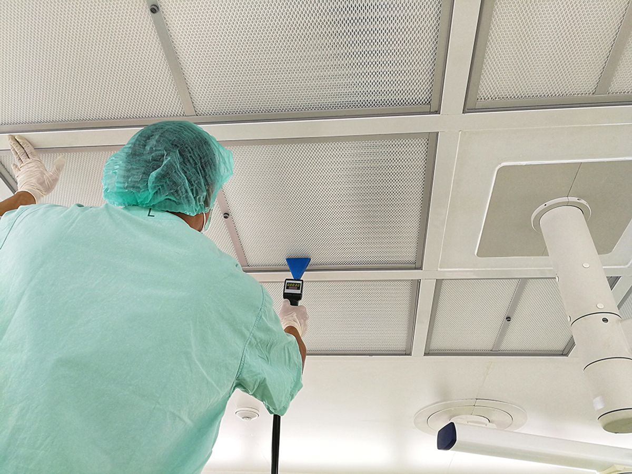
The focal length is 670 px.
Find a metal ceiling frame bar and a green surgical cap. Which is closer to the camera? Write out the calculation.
Metal ceiling frame bar: pixel (426, 196), depth ≈ 193.0 cm
Green surgical cap: pixel (167, 168), depth ≈ 139.6 cm
Depths: 139.6 < 193.0
Closer: green surgical cap
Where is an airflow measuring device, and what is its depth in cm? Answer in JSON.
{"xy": [296, 280], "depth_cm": 204.5}
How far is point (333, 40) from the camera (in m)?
1.61
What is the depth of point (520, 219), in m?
1.97
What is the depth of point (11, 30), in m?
1.63
